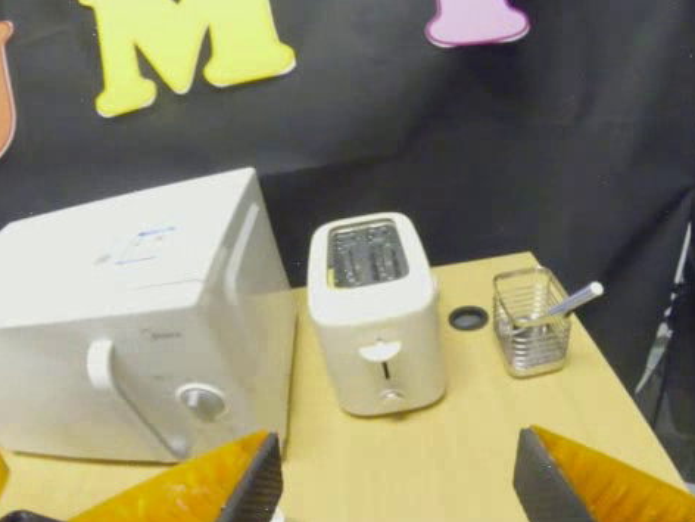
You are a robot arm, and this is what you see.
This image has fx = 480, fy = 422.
In camera coordinates, the spot at pixel (233, 505) has a depth of 99 millimetres.
The camera sees the spot at pixel (468, 130) at a depth of 727 millimetres.
The depth of the spot at pixel (314, 407) is 541 millimetres.
The spot at pixel (533, 170) has a depth from the camera of 751 millimetres.
In this image, the spot at pixel (58, 93) is behind the spot at pixel (203, 370) by roughly 285 millimetres.
From the viewpoint of this photo, the spot at pixel (21, 126) is 666 millimetres away.
The 3D distance between the spot at pixel (203, 370) and the spot at pixel (58, 93) comes to 655 millimetres.
